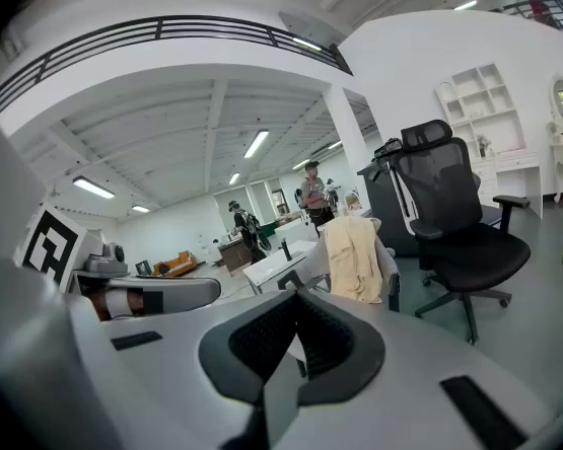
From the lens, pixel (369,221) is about 1.9ft away.
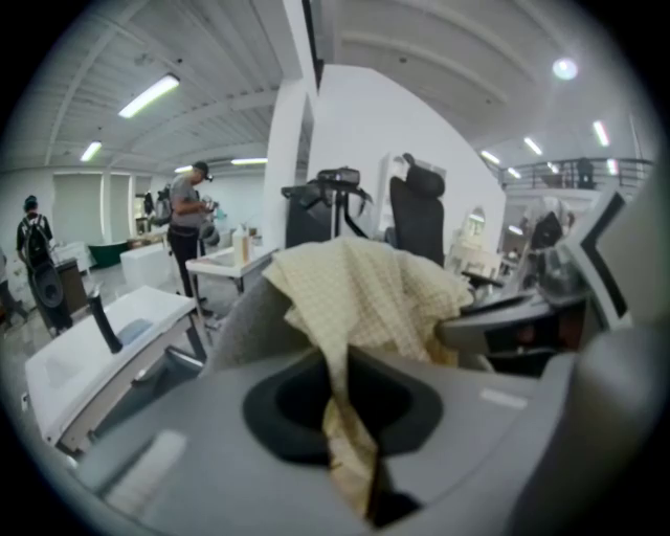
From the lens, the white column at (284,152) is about 4.1ft away.
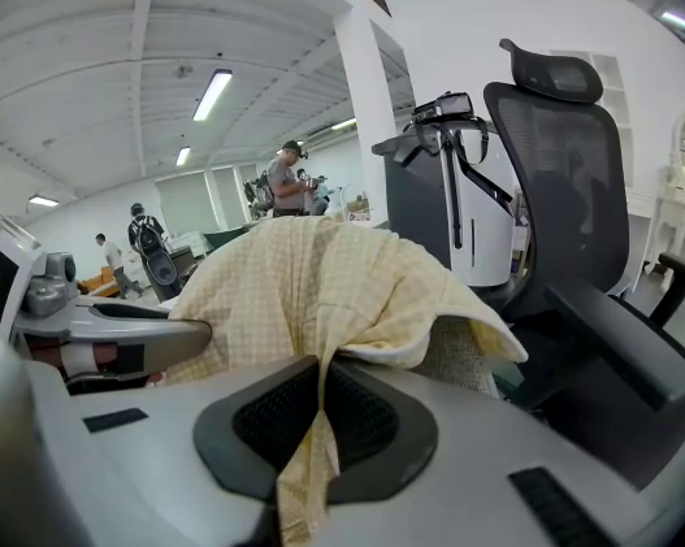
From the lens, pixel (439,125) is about 2.3ft away.
